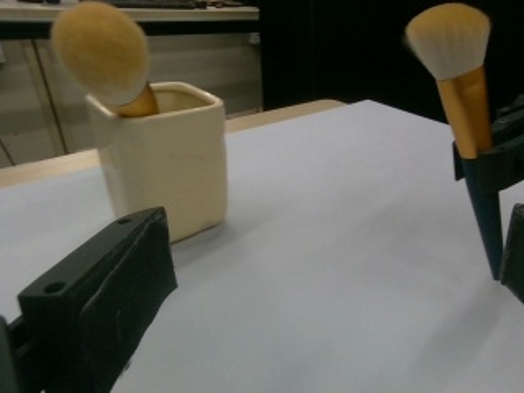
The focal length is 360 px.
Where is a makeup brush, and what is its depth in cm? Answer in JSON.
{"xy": [97, 36], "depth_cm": 17.5}
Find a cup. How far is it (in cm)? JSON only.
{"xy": [162, 151], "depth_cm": 24.2}
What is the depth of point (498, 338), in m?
0.232
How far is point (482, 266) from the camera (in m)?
0.293
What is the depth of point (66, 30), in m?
0.172
